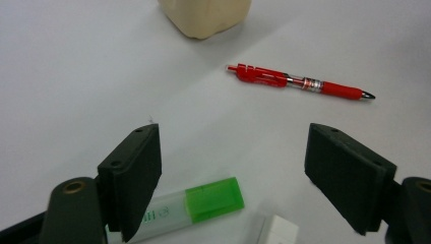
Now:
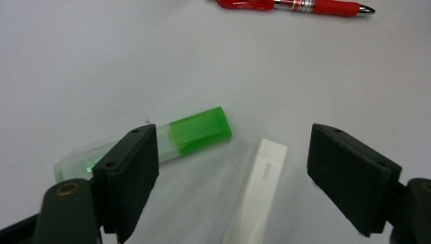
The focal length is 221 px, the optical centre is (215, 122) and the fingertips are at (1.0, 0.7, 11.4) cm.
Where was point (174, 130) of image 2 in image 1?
[189, 198]
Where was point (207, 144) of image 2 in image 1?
[220, 215]
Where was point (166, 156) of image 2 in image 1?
[179, 223]
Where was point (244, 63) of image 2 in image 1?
[257, 134]
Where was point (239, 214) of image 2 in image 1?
out of view
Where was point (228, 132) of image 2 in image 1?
[240, 203]
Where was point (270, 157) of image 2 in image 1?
[282, 236]
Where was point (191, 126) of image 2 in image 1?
[206, 195]
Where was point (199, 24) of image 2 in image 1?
[218, 94]
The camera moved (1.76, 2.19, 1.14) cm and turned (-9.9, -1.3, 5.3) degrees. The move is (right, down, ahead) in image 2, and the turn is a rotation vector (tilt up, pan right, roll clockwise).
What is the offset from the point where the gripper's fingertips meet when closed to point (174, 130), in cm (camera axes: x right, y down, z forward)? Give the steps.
Match in image 1: (189, 198)
Lens distortion: small
Without the rotation = (189, 198) rotated by (9.9, 1.3, -5.3) degrees = (200, 159)
Parallax in y = 159 − 130 = 29 px
Pixels from centre = 159 − 122 = 37 px
Depth = (focal length × move down − pixels from centre × move ahead) / parallax = (221 × 2.19 − 37 × 1.14) / 29 = (483.99 − 42.18) / 29 = 441.81 / 29 = 15.2 cm
Right of the camera = (x − centre x) × depth / focal length = (174 − 215) × 15.2 / 221 = -2.8 cm
Down from the camera = (y − centre y) × depth / focal length = (130 − 122) × 15.2 / 221 = 0.6 cm
From the fingertips = (right, down, depth) − fingertips = (-2.8, 0.6, 15.2) − (1.0, 0.7, 11.4) = (-3.8, -0.1, 3.8) cm
Between the fingers? no
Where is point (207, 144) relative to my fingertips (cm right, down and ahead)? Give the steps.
Match in image 1: (220, 215)
Lens distortion: small
Without the rotation = (220, 215) rotated by (9.9, 1.3, -5.3) degrees = (231, 172)
Parallax in y = 172 − 144 = 28 px
Pixels from centre = 172 − 122 = 50 px
Depth = (focal length × move down − pixels from centre × move ahead) / parallax = (221 × 2.19 − 50 × 1.14) / 28 = (483.99 − 57) / 28 = 426.99 / 28 = 15.2 cm
Right of the camera = (x − centre x) × depth / focal length = (207 − 215) × 15.2 / 221 = -0.6 cm
Down from the camera = (y − centre y) × depth / focal length = (144 − 122) × 15.2 / 221 = 1.5 cm
From the fingertips = (right, down, depth) − fingertips = (-0.6, 1.5, 15.2) − (1.0, 0.7, 11.4) = (-1.6, 0.8, 3.8) cm
Between the fingers? no
